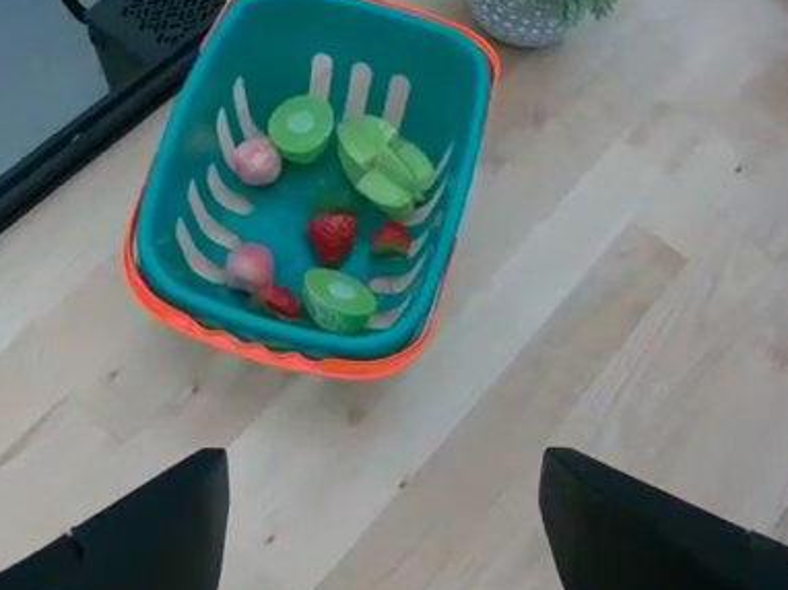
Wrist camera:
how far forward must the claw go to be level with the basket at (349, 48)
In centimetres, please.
approximately 37.0 centimetres
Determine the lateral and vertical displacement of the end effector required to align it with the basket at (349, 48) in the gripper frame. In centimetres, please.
right 0.1 centimetres, up 10.2 centimetres
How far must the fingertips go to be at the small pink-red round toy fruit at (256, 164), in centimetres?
approximately 36.2 centimetres
